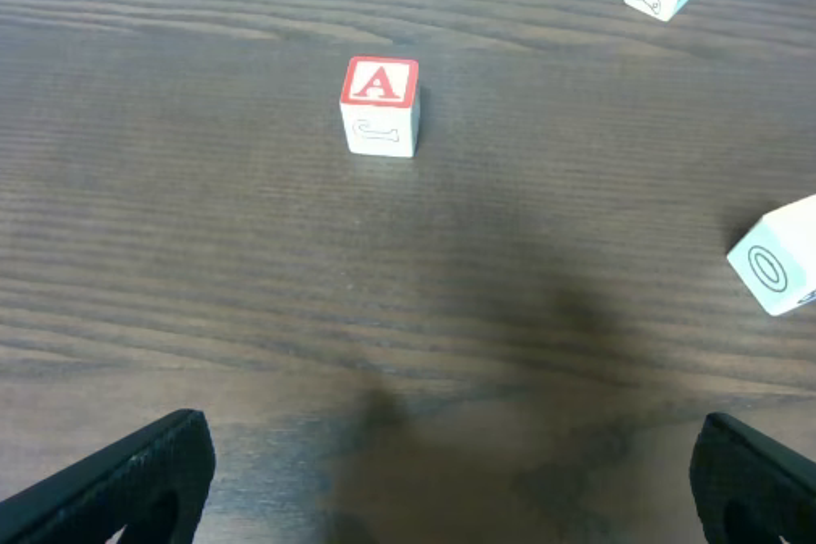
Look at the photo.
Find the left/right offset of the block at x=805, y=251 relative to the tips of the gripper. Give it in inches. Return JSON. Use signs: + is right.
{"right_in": 4.9}

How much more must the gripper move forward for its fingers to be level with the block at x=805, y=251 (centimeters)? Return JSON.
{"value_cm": 9.4}

